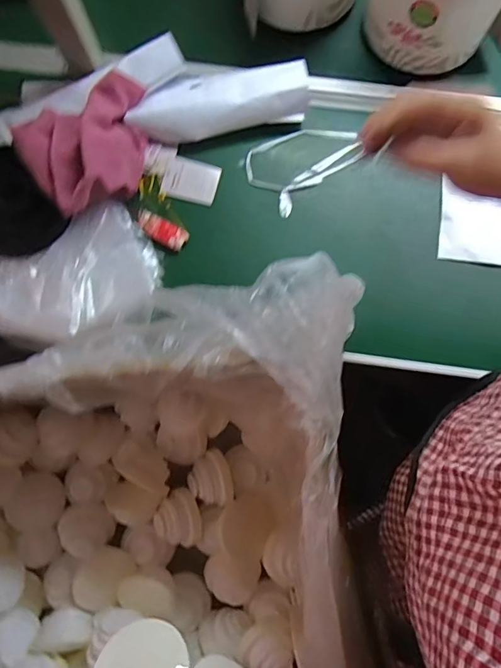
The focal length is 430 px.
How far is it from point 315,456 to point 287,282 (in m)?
0.17

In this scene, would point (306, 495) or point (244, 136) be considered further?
point (244, 136)

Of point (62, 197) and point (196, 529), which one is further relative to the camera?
point (196, 529)

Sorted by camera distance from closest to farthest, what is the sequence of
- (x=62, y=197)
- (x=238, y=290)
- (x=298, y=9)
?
(x=238, y=290) → (x=62, y=197) → (x=298, y=9)

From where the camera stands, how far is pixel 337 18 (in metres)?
0.60

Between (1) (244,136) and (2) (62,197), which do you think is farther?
(1) (244,136)

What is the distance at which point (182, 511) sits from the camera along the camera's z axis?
673mm

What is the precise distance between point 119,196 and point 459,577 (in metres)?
0.52

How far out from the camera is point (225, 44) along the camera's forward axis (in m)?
0.73

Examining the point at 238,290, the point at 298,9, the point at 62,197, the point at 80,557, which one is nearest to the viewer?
the point at 238,290

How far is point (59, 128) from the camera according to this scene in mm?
526

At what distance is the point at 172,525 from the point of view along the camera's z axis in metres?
0.66

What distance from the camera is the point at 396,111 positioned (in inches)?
12.47

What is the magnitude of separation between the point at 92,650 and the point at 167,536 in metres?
0.16

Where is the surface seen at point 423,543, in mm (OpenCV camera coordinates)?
(127, 154, 317)

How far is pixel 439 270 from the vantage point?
21.64 inches

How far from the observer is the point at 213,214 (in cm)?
56.3

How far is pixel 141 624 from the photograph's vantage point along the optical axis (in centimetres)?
43.7

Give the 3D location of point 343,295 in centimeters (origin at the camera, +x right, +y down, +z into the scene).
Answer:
(9.4, -3.8, 43.7)

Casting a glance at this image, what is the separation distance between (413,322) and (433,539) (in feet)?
1.01

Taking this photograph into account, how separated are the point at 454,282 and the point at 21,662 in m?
0.77

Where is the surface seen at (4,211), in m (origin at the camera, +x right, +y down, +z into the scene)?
(-0.302, -0.151, 0.530)

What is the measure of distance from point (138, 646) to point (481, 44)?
830mm
